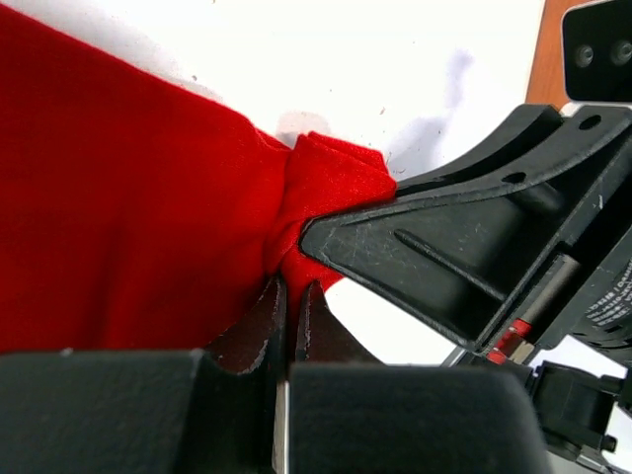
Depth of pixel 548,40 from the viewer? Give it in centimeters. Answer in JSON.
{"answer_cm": 35.1}
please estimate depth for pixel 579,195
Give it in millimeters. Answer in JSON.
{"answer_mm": 133}
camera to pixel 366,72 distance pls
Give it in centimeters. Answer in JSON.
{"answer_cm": 17.4}
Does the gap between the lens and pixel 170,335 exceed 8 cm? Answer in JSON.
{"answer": true}
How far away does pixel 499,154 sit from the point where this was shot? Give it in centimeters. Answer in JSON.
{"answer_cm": 15.9}
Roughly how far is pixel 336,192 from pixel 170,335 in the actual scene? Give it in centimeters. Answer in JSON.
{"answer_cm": 7.5}
